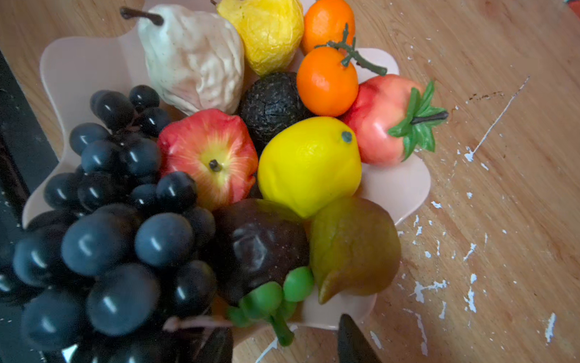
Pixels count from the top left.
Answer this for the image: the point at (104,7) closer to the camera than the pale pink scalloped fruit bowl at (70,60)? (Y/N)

N

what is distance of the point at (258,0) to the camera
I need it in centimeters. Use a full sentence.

The point at (258,0) lies at roughly 17.1 cm from the camera.

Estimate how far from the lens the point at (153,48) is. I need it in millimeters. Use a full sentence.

From where the picture was taken, the point at (153,48) is about 129 mm away.

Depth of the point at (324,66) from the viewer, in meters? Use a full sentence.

The camera sees the point at (324,66) at a depth of 0.158 m.

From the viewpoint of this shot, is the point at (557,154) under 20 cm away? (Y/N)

N

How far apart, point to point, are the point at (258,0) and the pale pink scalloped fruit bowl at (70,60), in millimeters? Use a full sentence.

The Euclidean distance from the point at (258,0) to the pale pink scalloped fruit bowl at (70,60) measures 124 mm.

